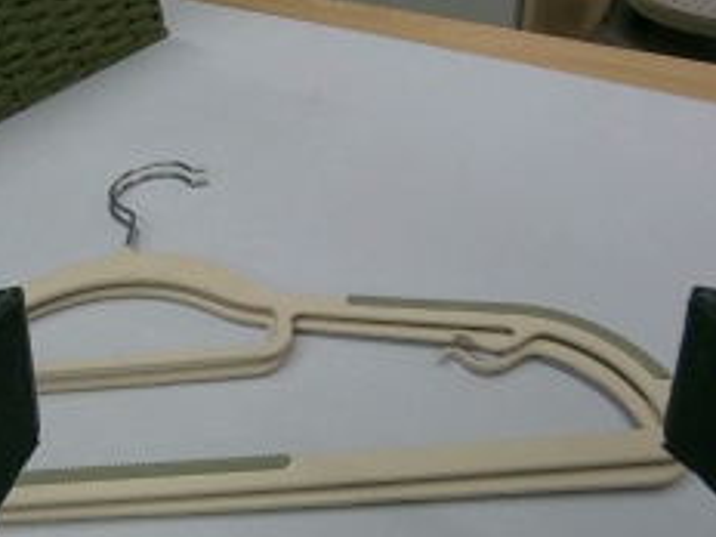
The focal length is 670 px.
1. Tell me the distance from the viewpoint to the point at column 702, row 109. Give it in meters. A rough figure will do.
It's 0.39 m away.
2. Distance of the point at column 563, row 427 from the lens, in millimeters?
Looks like 235 mm.
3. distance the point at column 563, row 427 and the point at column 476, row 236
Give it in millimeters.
Roughly 107 mm in a straight line.
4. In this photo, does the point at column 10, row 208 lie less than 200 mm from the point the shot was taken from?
Nope
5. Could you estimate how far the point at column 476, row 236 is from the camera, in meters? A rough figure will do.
I'd estimate 0.32 m.
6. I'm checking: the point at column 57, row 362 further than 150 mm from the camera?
Yep
